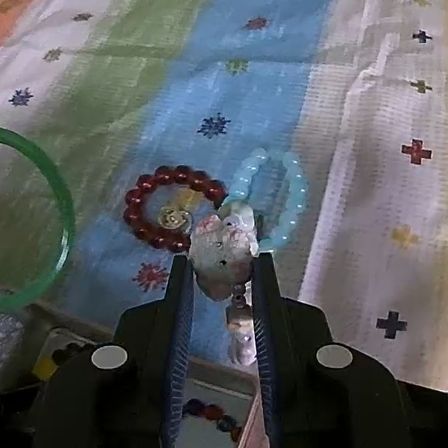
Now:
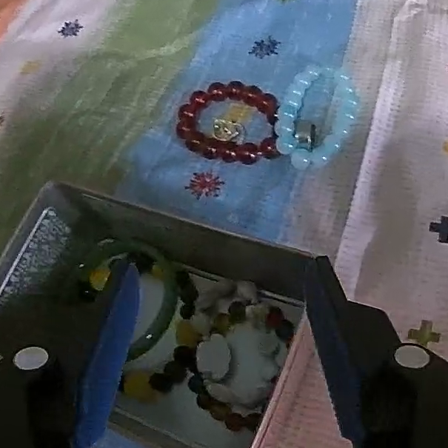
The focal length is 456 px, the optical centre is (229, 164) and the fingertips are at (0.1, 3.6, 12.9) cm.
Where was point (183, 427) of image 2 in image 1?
out of view
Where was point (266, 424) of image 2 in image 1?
out of view
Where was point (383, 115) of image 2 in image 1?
[332, 203]
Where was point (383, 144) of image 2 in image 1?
[331, 234]
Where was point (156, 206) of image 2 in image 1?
[104, 299]
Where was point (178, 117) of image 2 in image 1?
[126, 202]
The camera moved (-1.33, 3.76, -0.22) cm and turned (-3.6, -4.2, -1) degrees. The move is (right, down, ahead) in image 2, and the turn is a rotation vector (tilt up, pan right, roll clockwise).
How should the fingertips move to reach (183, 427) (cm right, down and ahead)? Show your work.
Same point in image 1: out of view, so can't triangulate
Depth ≈ 19.8 cm
Right of the camera ≈ -2.3 cm
Down from the camera ≈ 13.1 cm
Offset = (right, down, depth) - fingertips = (-2.3, 13.1, 19.8) - (0.1, 3.6, 12.9) = (-2.4, 9.5, 6.9) cm
If I closed now, would that point be between the fingertips? no
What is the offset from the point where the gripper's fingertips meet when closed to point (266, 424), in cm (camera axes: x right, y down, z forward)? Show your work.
Same point in image 1: out of view, so can't triangulate
Depth ≈ 13.8 cm
Right of the camera ≈ 1.3 cm
Down from the camera ≈ 9.0 cm
Offset = (right, down, depth) - fingertips = (1.3, 9.0, 13.8) - (0.1, 3.6, 12.9) = (1.2, 5.4, 0.9) cm
If I closed now, would that point be between the fingertips? no
